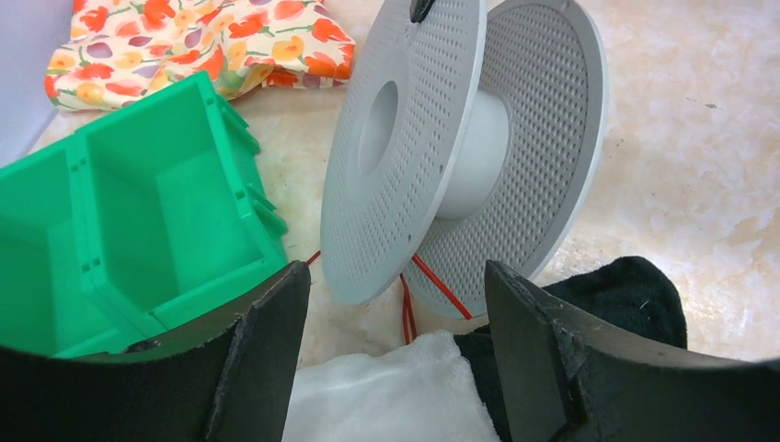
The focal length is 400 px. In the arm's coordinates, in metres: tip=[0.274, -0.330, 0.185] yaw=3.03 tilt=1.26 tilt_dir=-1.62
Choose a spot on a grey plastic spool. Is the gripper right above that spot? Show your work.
Grey plastic spool: at (464, 197)
Where the gripper would land: (440, 328)
Offset right in the image ~ 0.025 m
Offset up in the image ~ 0.055 m
Image right, in the arm's axes = (cos(yaw), sin(yaw)) = (cos(3.03), sin(3.03)) = (-0.994, 0.111)
Image up, in the arm's axes = (-sin(yaw), cos(yaw)) = (-0.111, -0.994)
Move = offset right * image right + offset up * image up = 0.025 * (-0.994, 0.111) + 0.055 * (-0.111, -0.994) = (-0.031, -0.052) m
New position = tip + move = (0.274, -0.330) + (-0.031, -0.052) = (0.243, -0.382) m
Distance to move = sqrt((-0.031)**2 + (-0.052)**2) = 0.061 m
Lined up (within 0.02 m)? 0.061 >= 0.02, so no
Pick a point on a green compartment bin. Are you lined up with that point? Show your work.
Green compartment bin: at (52, 322)
Where the gripper would land: (440, 328)
Offset right in the image ~ -0.342 m
Offset up in the image ~ 0.008 m
Image right, in the arm's axes = (cos(yaw), sin(yaw)) = (cos(3.03), sin(3.03)) = (-0.994, 0.111)
Image up, in the arm's axes = (-sin(yaw), cos(yaw)) = (-0.111, -0.994)
Move = offset right * image right + offset up * image up = -0.342 * (-0.994, 0.111) + 0.008 * (-0.111, -0.994) = (0.339, -0.046) m
New position = tip + move = (0.274, -0.330) + (0.339, -0.046) = (0.613, -0.376) m
Distance to move = sqrt(0.339**2 + (-0.046)**2) = 0.342 m
Lined up (within 0.02 m)? 0.342 >= 0.02, so no
